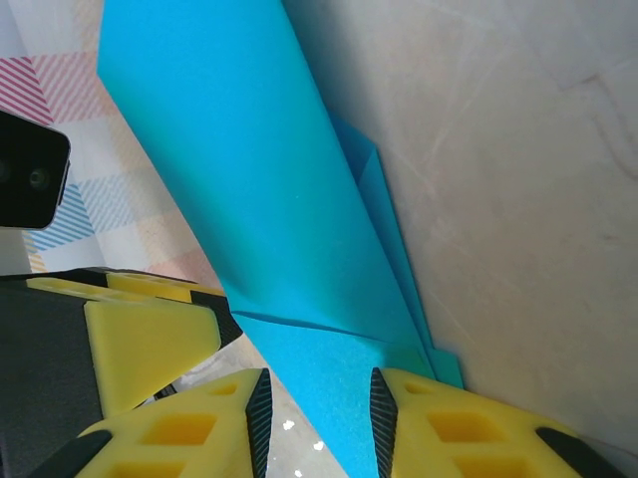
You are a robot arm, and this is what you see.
The estimated depth of the sheet near (259, 199) from the camera is 10.4 centimeters.
The spot at pixel (74, 80) is at a depth of 28.9 centimeters.
The distance separating the sheet near (259, 199) and the spot at pixel (18, 208) is roughly 11.3 centimeters.
The z-distance from the camera to the spot at pixel (454, 265) is 7.0 centimeters.
From the viewpoint, the spot at pixel (31, 18) is farther than the spot at pixel (231, 225) by approximately 23.2 centimeters.
